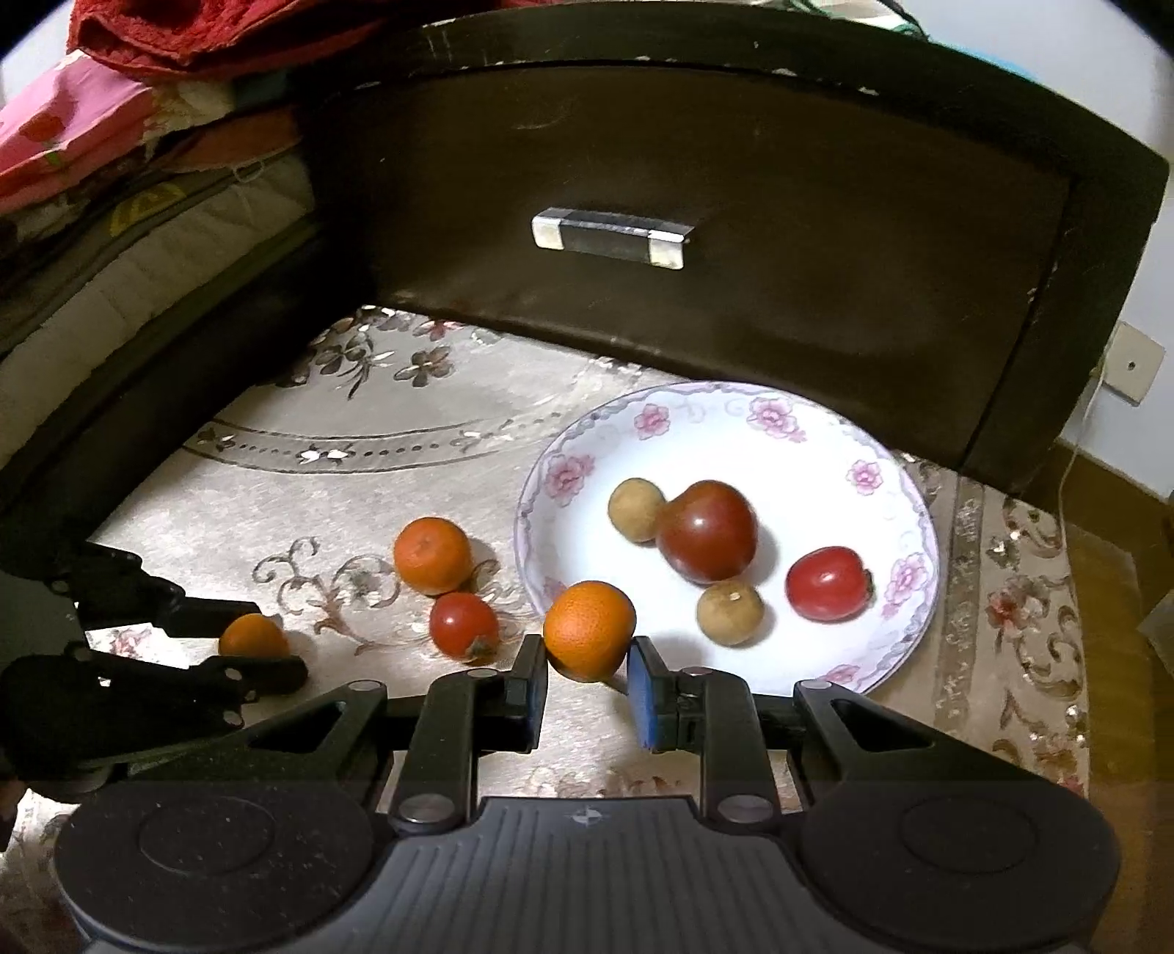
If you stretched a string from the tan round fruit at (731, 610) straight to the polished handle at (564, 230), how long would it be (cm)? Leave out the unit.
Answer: 21.8
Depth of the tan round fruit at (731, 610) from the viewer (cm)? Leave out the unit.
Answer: 19.6
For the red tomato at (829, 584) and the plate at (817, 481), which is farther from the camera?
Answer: plate
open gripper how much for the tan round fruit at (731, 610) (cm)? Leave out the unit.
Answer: 2.5
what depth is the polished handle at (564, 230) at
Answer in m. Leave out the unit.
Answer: 0.271
